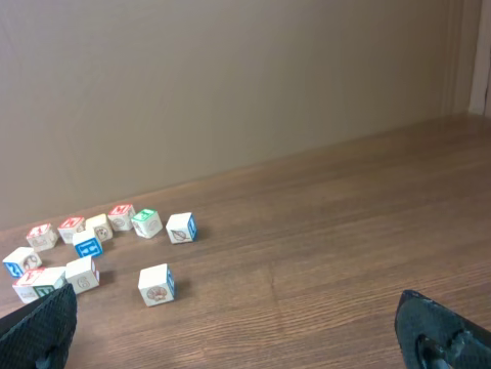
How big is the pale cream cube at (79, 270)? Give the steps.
Physical size ≈ 3.8 cm
Edges: (76, 260), (87, 289)
Apparent size = √((87 − 76)² + (289 − 260)²) = 31 px
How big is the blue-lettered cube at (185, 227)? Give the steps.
Physical size ≈ 3.8 cm
Edges: (167, 230), (196, 226)
Apparent size = √((196 − 167)² + (230 − 226)²) = 29 px
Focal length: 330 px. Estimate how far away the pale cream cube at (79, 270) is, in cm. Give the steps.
Depth = focal length × physical size / apparent size = 330 × 3.8 / 31 = 40.5 cm
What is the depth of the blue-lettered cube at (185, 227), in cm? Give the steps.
Depth = focal length × physical size / apparent size = 330 × 3.8 / 29 = 43.2 cm
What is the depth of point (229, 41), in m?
0.541
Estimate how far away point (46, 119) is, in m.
0.550
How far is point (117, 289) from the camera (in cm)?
39.6
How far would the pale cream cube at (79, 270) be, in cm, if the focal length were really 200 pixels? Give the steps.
Depth = focal length × physical size / apparent size = 200 × 3.8 / 31 = 24.5 cm
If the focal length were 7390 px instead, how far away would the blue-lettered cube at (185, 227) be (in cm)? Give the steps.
Depth = focal length × physical size / apparent size = 7390 × 3.8 / 29 = 968.3 cm
